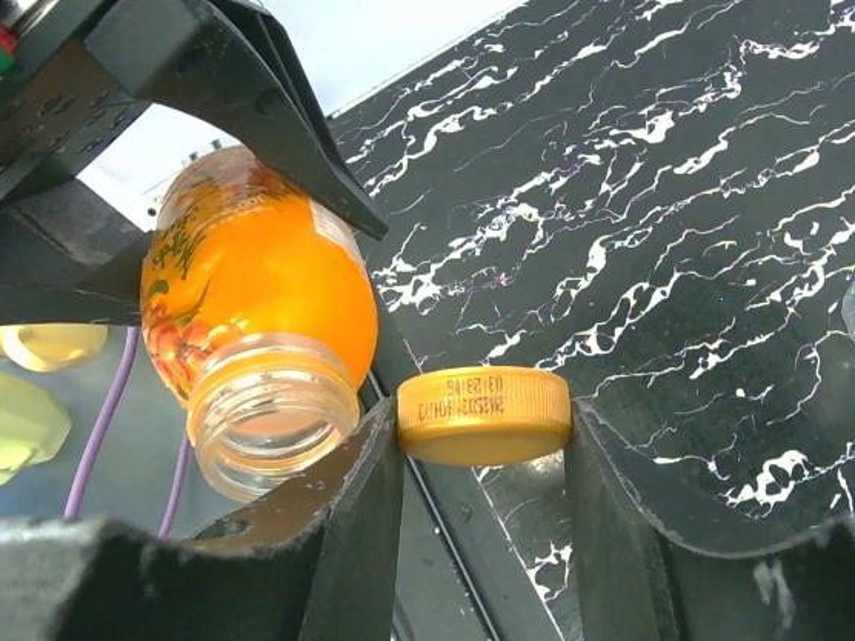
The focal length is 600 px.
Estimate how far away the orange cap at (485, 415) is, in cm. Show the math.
True size ≈ 3.7 cm
Endpoints: (397, 421), (570, 410)
Apparent size = √((570 − 397)² + (421 − 410)²) = 173 px
Depth = focal length × true size / apparent size = 600 × 3.7 / 173 = 12.8 cm
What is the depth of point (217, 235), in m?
0.161
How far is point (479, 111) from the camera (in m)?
0.605
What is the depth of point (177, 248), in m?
0.168
